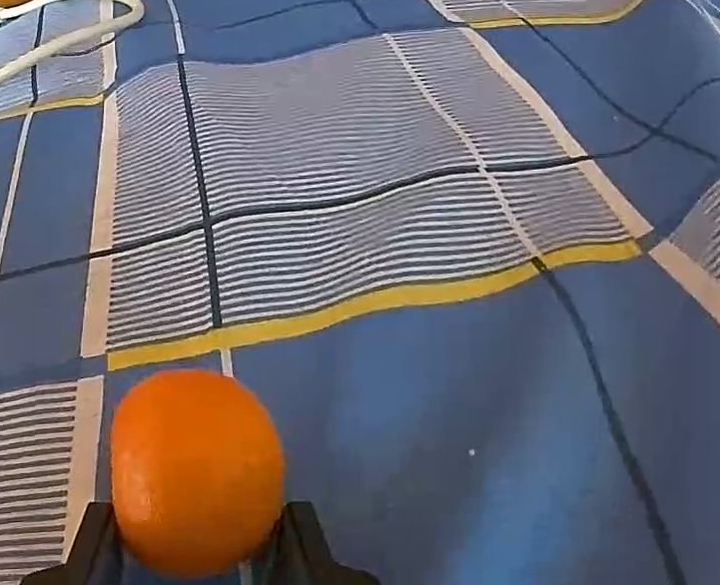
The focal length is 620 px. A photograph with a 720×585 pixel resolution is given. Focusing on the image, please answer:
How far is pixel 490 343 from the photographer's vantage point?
159mm

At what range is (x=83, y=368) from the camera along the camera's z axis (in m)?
0.156

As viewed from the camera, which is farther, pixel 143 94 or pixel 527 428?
pixel 143 94

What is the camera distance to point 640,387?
145 mm

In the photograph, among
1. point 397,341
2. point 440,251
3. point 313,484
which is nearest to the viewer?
point 313,484

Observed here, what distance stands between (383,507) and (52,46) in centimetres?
28.7

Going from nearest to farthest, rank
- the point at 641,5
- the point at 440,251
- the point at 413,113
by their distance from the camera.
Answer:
the point at 440,251, the point at 413,113, the point at 641,5

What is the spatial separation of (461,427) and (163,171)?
14.1 cm

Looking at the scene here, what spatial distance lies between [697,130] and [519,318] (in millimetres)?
123

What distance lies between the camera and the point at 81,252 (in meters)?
0.188

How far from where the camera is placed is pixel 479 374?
0.499 feet

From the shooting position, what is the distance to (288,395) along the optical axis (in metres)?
0.149

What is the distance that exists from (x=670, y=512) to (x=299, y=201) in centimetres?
14.3

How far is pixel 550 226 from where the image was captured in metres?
0.188

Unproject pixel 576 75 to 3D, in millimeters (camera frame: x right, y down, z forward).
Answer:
(101, -96, 250)

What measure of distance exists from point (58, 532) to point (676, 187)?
0.217 m

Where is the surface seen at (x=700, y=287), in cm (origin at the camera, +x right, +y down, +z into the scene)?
(10.1, -0.4, 16.1)

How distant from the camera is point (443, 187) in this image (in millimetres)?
201

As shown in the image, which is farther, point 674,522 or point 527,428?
point 527,428

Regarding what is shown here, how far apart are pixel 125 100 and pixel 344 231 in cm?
12.9

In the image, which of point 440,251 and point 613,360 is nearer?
point 613,360

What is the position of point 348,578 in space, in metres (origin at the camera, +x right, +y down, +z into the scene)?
(0.000, 0.045, 0.090)

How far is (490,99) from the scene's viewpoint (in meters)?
0.237
